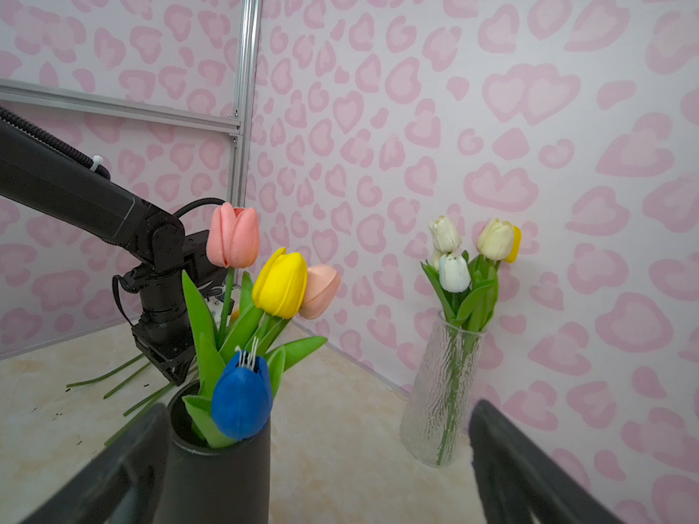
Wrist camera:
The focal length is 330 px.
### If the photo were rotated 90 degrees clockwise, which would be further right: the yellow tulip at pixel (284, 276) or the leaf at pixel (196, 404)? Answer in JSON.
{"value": "the yellow tulip"}

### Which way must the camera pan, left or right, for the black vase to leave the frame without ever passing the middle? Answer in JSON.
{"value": "right"}

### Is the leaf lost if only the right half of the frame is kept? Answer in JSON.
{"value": "yes"}

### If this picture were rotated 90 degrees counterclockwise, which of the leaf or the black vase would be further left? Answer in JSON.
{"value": "the leaf"}

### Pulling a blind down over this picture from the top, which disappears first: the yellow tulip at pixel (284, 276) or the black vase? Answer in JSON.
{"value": "the yellow tulip"}

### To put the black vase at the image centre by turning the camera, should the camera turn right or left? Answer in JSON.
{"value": "left"}

